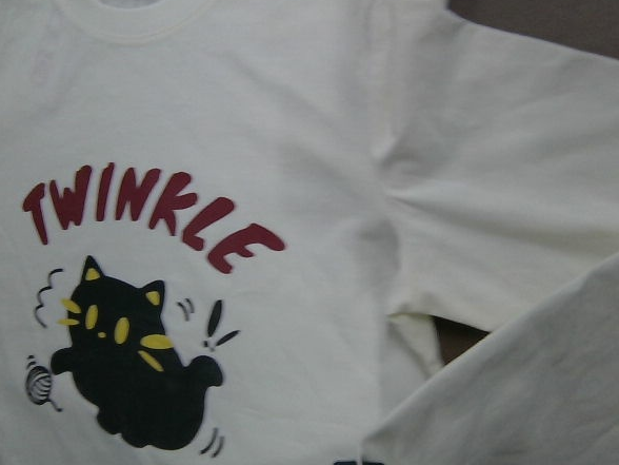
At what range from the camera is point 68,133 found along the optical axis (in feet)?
1.266

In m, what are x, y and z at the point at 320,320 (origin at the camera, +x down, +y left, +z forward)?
(0.053, -0.007, 0.296)

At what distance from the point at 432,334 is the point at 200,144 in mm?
196

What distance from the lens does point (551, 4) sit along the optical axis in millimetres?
250

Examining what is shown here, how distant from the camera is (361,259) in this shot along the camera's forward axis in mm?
288

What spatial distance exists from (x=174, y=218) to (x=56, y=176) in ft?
0.404

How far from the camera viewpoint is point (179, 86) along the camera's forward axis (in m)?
0.344

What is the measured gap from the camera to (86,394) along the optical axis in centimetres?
37.6

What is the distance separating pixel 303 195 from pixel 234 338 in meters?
0.105

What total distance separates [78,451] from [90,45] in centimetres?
31.3

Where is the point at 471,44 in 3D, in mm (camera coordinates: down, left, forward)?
(-103, -89, 265)

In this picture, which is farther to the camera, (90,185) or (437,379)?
(90,185)

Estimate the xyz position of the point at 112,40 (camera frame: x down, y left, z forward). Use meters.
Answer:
(-0.145, 0.149, 0.369)

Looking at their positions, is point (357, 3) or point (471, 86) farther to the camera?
point (357, 3)

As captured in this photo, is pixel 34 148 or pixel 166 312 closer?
pixel 166 312

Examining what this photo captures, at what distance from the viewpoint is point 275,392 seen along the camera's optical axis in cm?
31.1

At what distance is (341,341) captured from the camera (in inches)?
11.42

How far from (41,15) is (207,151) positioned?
20.3 cm

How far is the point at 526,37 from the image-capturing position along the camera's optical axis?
25.5 cm

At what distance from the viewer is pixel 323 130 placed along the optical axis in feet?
0.977

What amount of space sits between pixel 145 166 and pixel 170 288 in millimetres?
90

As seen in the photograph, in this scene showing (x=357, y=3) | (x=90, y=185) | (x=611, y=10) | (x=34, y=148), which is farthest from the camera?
(x=34, y=148)

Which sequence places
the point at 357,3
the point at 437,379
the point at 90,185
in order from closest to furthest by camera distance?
the point at 437,379
the point at 357,3
the point at 90,185
